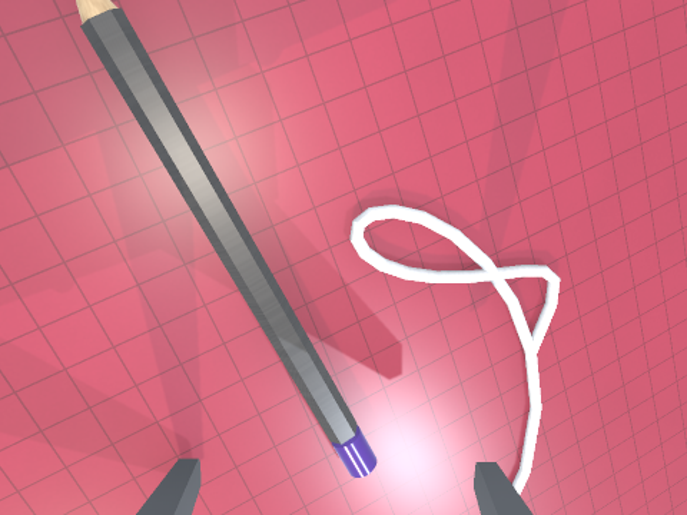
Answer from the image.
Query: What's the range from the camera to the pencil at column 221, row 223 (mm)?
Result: 109 millimeters.
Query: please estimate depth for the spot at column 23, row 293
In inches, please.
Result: 4.2 inches.
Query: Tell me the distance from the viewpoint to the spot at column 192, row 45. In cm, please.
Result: 10.7 centimeters.
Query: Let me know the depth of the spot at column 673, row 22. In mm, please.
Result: 141 millimeters.
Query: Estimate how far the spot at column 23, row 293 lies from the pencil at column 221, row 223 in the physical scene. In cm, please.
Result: 4.0 centimeters.
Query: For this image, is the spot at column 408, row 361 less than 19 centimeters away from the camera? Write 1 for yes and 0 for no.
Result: 1
